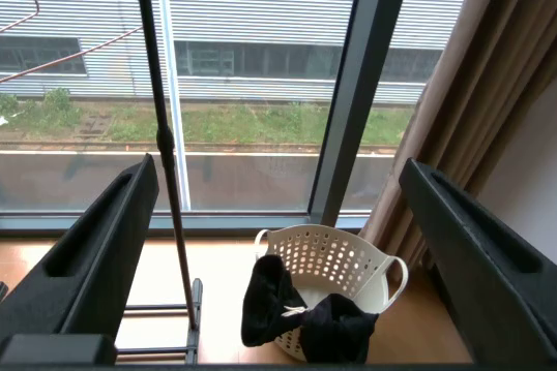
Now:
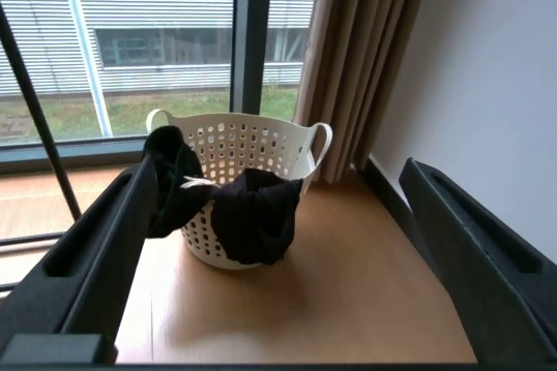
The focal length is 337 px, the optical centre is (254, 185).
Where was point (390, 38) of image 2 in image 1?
[475, 75]
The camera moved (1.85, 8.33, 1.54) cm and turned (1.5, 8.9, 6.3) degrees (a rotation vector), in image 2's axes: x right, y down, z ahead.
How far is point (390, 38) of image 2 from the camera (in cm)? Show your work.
Match in image 1: (475, 75)
Lens distortion: small
With the camera's turn undone = (475, 75) rotated by (-1.5, -8.9, -6.3) degrees = (394, 74)
Disparity in y = 74 - 38 = 36 px
Pixels from centre = 74 - 185 = -111 px
Depth = (focal length * move down - pixels from centre * move ahead) / disparity = (337 * 8.33 - (-111) * 1.54) / 36 = (2807.21 - (-170.94)) / 36 = 2978.15 / 36 = 82.7 cm
